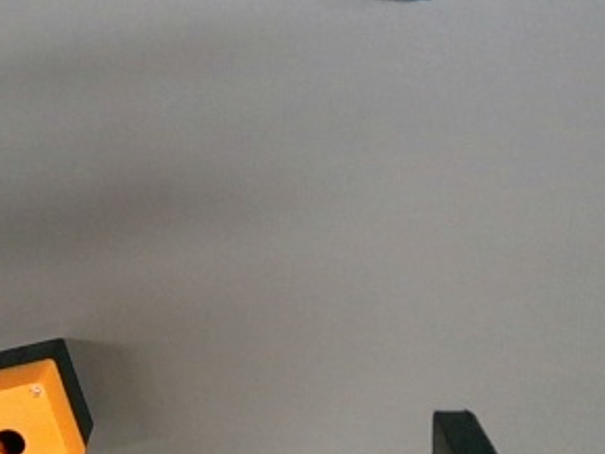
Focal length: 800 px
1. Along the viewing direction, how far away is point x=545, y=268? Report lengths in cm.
58.5 centimeters
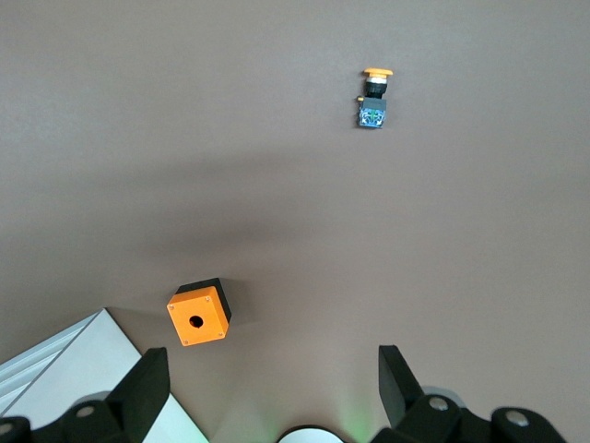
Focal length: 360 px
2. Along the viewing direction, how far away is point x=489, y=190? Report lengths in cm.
54.8 centimeters
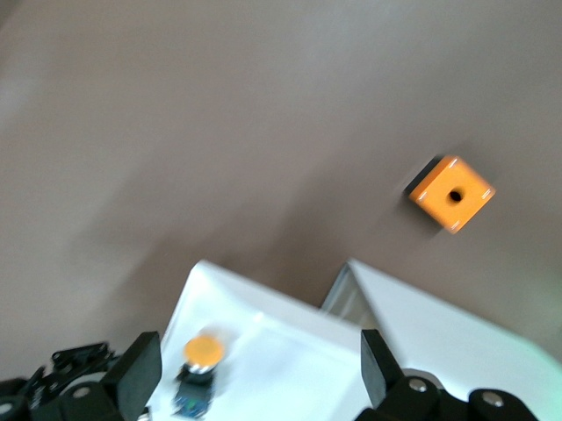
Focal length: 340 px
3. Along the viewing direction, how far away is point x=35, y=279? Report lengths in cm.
58.3 centimeters
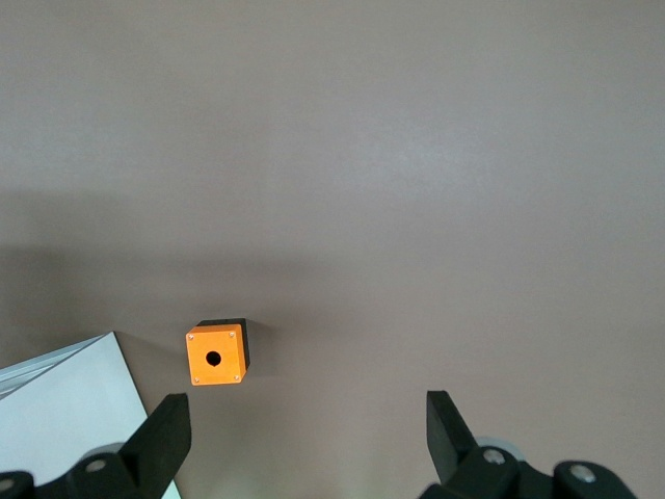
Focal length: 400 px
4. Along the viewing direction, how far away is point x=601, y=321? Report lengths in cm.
61.3 centimeters
